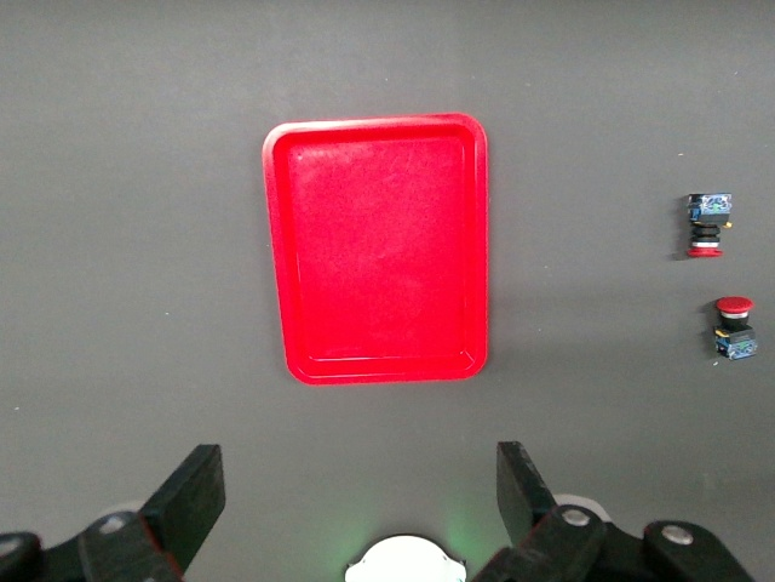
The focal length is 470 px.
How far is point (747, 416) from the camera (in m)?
0.666
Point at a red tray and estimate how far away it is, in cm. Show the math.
Pixel: (382, 249)
Opposite edges: (373, 119), (385, 382)
Span in the image = √((385 - 373)² + (382 - 119)²) = 263 px
Actual span ≈ 33.2 cm
Distance = focal length × actual span / span in the image = 470 × 33.2 / 263 = 59.3 cm
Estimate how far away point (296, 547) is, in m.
0.734
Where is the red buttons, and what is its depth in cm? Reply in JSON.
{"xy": [705, 223], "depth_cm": 57.0}
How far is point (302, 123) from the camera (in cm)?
56.8
